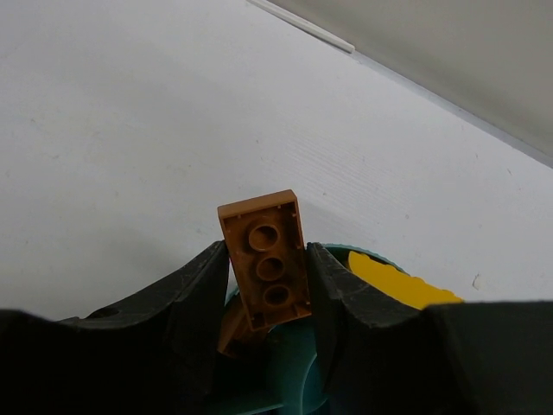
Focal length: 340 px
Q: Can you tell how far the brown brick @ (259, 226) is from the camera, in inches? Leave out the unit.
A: 5.3
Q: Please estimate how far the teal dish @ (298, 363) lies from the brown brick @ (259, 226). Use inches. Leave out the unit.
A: 2.5
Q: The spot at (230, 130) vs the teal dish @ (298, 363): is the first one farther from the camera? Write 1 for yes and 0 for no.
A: 1
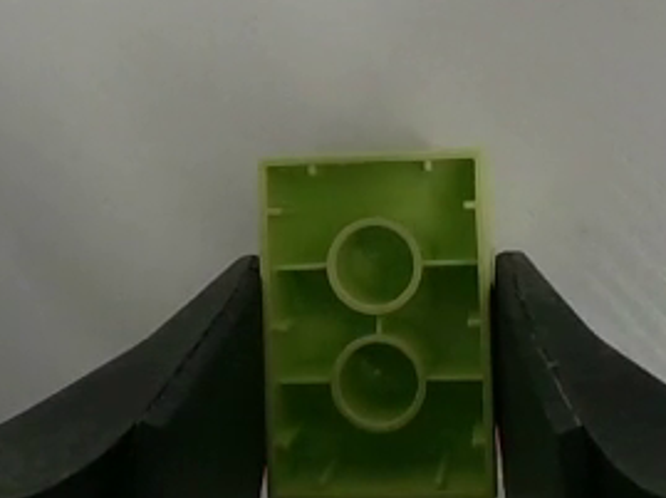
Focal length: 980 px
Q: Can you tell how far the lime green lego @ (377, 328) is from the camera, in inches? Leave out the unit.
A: 5.2
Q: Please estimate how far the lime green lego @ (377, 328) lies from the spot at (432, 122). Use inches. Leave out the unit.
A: 1.6
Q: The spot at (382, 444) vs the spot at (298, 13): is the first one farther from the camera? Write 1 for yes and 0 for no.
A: 0
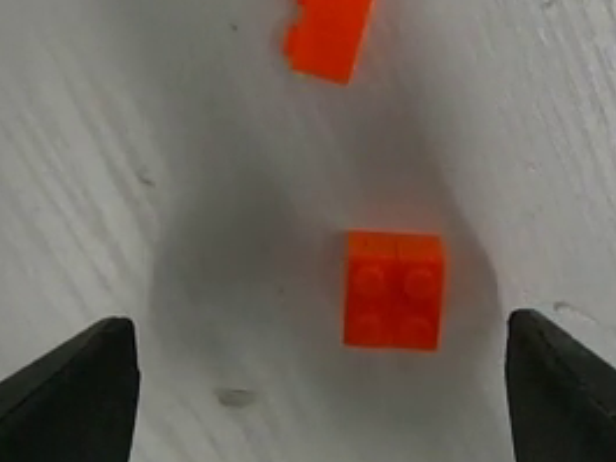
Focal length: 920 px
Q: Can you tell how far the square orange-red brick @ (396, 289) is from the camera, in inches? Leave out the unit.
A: 5.8
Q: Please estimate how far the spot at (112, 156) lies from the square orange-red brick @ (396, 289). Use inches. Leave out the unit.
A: 2.1
